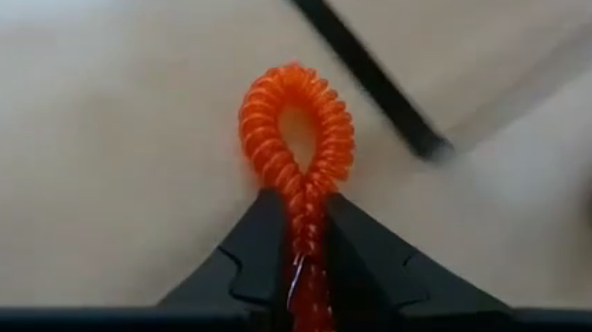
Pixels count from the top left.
1. Distance, the spot at pixel (396, 245) to the spot at pixel (287, 94), in centimeters? Digits only.
5.5
2. Need to know the nearer one: the spot at pixel (287, 94) or the spot at pixel (392, 325).
spot at pixel (392, 325)
3. Tell me the distance from the camera to the spot at pixel (403, 295). [centimeters] Digits only.
6.4
4. If I'm looking through this camera, how far away is the spot at pixel (405, 252), in centimeters? Digits only.
7.7
